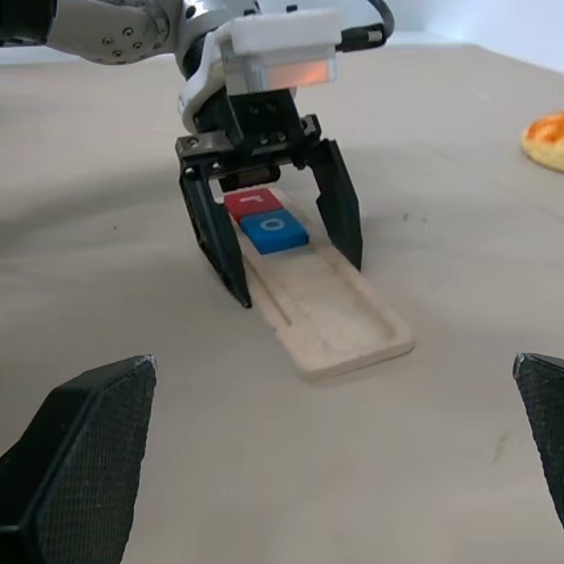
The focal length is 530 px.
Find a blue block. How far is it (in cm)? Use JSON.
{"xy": [275, 231], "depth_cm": 30.2}
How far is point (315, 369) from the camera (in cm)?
21.7
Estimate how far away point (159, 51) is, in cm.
31.6
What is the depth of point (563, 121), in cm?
43.3
